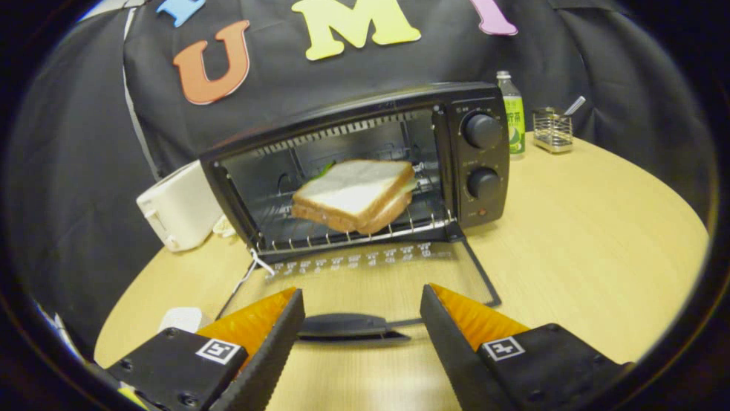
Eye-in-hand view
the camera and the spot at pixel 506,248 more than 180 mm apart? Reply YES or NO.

YES

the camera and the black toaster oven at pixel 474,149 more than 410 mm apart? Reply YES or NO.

NO

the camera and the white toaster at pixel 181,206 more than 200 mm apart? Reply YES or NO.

YES

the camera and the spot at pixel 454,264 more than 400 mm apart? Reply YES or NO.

NO

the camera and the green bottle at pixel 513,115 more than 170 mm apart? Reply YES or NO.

YES

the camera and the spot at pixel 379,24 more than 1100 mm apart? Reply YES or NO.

NO

